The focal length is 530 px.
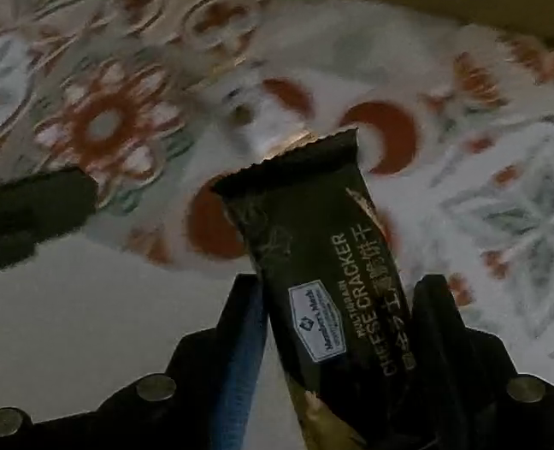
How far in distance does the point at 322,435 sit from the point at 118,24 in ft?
0.710

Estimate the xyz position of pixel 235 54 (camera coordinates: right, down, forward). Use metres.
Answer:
(-0.019, -0.075, 0.225)

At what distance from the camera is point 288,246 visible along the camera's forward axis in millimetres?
120

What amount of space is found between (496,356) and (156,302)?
0.398 ft

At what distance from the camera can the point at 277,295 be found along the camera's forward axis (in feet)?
0.387

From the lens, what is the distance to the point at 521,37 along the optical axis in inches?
8.43

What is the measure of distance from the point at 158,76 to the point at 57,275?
97 mm

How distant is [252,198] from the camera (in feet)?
0.408

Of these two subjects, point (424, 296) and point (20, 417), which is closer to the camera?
point (20, 417)

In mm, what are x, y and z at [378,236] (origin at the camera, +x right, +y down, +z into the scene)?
(23, 3, 120)

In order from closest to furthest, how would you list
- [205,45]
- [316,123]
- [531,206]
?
[531,206] < [316,123] < [205,45]

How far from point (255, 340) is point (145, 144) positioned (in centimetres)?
12.3

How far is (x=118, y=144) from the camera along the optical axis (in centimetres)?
21.0

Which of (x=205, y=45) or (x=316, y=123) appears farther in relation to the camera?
(x=205, y=45)

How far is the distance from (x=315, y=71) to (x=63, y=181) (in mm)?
131

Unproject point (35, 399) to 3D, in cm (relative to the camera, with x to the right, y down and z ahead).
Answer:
(-8.6, 6.4, 16.7)

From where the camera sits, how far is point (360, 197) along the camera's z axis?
12.4cm

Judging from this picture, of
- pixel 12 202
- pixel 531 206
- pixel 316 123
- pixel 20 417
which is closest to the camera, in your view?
pixel 20 417

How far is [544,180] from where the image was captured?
18.2cm

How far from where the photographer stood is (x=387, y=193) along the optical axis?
188 mm

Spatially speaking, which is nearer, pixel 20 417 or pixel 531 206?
pixel 20 417

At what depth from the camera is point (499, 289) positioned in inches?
6.59

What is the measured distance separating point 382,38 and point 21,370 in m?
0.202
